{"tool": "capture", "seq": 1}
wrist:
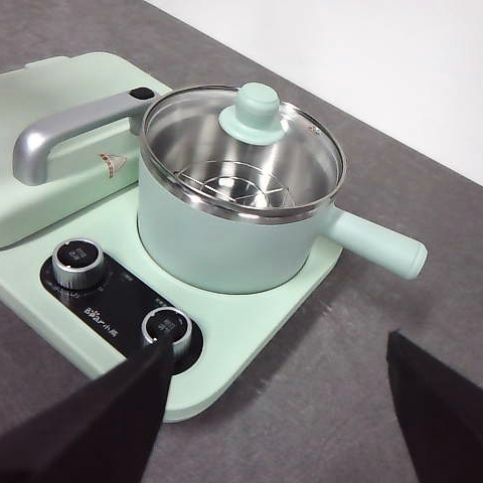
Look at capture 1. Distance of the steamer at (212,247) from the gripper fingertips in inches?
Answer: approx. 8.0 inches
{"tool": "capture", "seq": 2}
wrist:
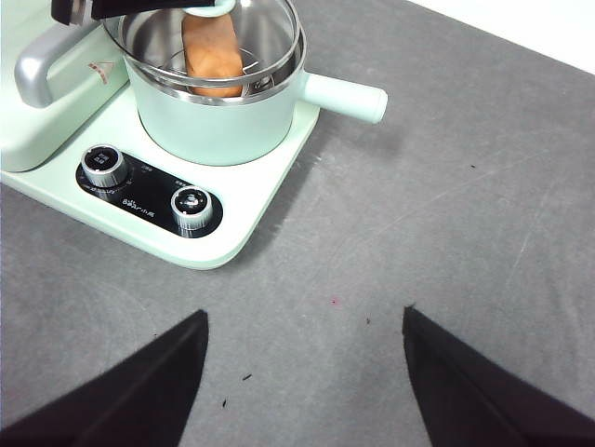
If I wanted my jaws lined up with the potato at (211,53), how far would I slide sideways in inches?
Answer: left: 3.1 inches
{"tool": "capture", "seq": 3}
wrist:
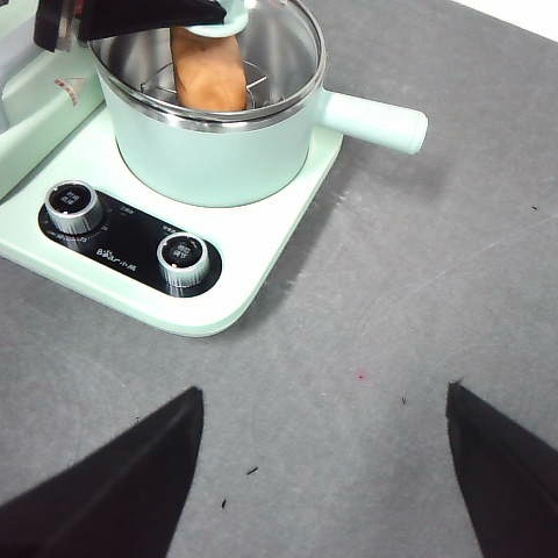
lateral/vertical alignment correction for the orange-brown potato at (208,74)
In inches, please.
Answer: left: 3.1 inches; up: 2.8 inches
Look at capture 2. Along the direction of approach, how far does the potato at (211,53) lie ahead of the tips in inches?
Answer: approx. 11.0 inches
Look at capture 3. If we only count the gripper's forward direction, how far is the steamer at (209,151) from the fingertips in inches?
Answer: approx. 9.7 inches
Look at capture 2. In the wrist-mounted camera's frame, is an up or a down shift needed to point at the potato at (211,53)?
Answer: up
